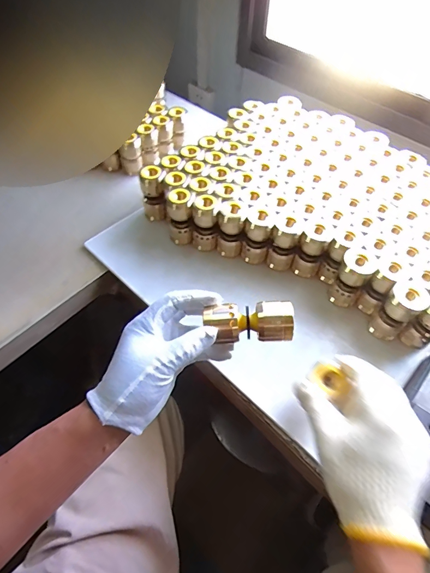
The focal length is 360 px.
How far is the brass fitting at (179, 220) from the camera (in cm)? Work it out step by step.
Edges: (179, 188), (179, 245)
True size ≈ 9.1 cm
Size in pixels = 245 - 188 = 57 px
Depth = focal length * true size / size in pixels = 360 * 9.1 / 57 = 57.5 cm
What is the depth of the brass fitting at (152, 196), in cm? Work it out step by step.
Edges: (150, 165), (153, 221)
True size ≈ 9.4 cm
Size in pixels = sqrt((153 - 150)^2 + (221 - 165)^2) = 56 px
Depth = focal length * true size / size in pixels = 360 * 9.4 / 56 = 60.4 cm
